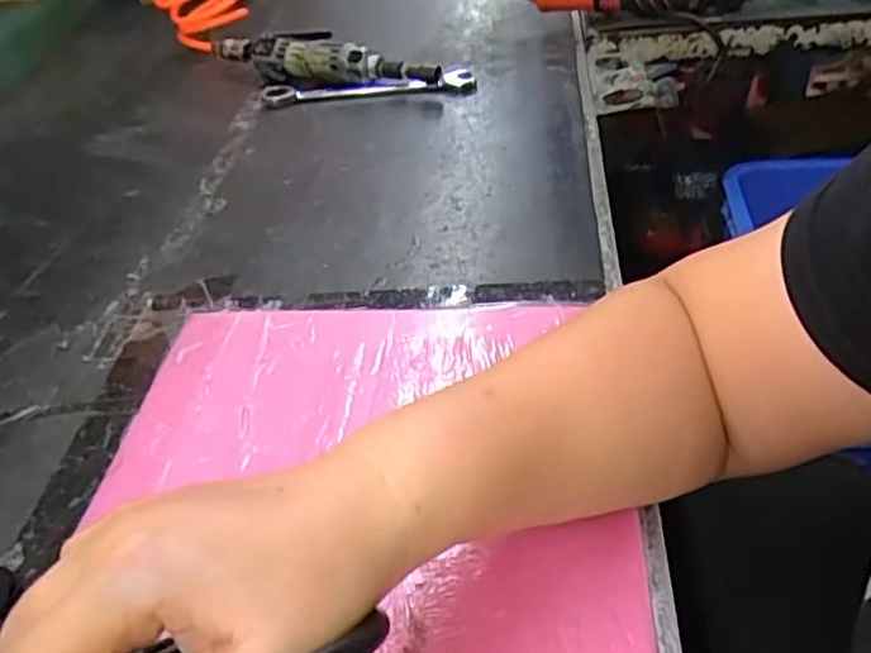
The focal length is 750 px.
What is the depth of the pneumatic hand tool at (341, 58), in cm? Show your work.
Edges: (215, 43), (441, 77)
True size across the line of sight ≈ 24.3 cm
Size in the image = sqrt((441 - 215)^2 + (77 - 43)^2) = 229 px
Distance = focal length * true size / size in the image = 750 * 24.3 / 229 = 79.6 cm
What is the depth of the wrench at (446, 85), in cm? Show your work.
Edges: (259, 96), (477, 80)
True size across the line of sight ≈ 22.9 cm
Size in the image = sqrt((477 - 259)^2 + (96 - 80)^2) = 219 px
Distance = focal length * true size / size in the image = 750 * 22.9 / 219 = 78.4 cm
